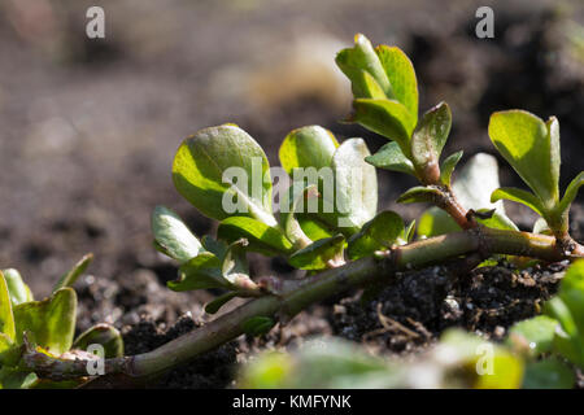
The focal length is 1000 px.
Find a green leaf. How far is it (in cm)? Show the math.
Position in the image: (225, 174)
Edges: (183, 142), (275, 222)
Size in pixels = sqrt((275 - 183)^2 + (222 - 142)^2) = 122 px
Physical size ≈ 2.0 cm
Distance = focal length * physical size / size in pixels = 1000 * 2.0 / 122 = 16.4 cm
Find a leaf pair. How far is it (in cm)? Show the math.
Position in the image: (382, 90)
Edges: (357, 35), (408, 153)
Size in pixels = sqrt((408 - 357)^2 + (153 - 35)^2) = 129 px
Physical size ≈ 2.0 cm
Distance = focal length * physical size / size in pixels = 1000 * 2.0 / 129 = 15.5 cm
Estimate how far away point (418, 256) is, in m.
0.157
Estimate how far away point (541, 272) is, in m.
0.164
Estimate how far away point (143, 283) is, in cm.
21.9
